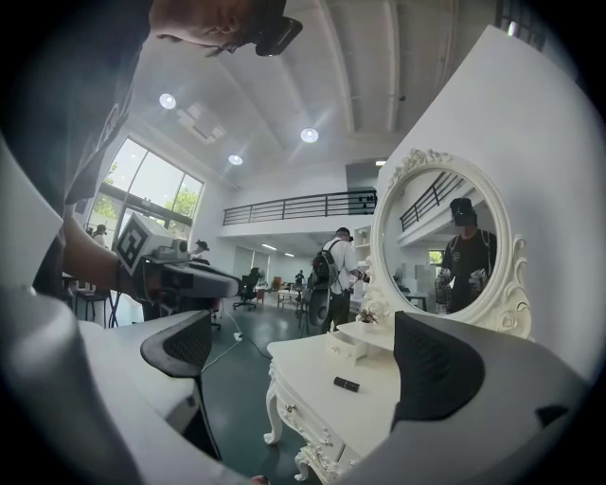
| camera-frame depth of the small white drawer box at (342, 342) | 47.4 cm |
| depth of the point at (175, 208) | 382.5 cm |
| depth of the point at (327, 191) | 443.7 cm |
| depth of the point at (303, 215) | 446.9 cm |
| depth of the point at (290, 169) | 514.3 cm |
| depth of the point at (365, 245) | 223.6 cm |
